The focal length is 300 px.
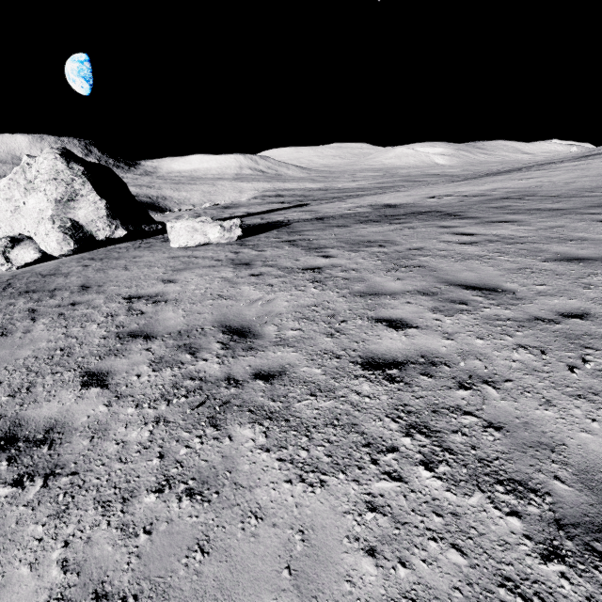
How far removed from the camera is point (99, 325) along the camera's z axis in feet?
18.1

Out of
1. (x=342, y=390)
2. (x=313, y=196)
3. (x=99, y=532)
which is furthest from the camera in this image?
(x=313, y=196)

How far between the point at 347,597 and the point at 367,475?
743mm

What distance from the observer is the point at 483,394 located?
114 inches

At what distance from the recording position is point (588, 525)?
1831 millimetres

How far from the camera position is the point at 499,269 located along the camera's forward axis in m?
5.83

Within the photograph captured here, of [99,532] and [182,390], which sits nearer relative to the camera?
[99,532]

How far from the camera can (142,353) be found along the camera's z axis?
14.4 ft

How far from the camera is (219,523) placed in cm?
207

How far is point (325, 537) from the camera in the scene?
1.92 metres

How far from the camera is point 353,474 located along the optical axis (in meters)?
2.30

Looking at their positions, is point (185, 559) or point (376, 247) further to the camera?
point (376, 247)

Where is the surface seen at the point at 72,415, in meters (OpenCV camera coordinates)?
(-2.49, 1.25, 3.29)

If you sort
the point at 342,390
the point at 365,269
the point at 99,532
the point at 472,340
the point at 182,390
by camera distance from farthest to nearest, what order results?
the point at 365,269 > the point at 472,340 > the point at 182,390 > the point at 342,390 > the point at 99,532

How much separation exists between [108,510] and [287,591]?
4.81 feet

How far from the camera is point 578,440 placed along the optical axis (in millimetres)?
2357

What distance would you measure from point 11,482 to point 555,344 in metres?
5.59

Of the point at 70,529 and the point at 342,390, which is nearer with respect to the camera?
the point at 70,529

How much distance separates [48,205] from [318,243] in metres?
14.9

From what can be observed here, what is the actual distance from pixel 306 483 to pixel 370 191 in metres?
65.9

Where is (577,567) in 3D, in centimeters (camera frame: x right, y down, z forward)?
(152, 147, 166)

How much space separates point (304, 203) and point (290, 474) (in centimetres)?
4388

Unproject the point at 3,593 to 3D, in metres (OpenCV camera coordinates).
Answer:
(-1.82, 1.78, 1.84)
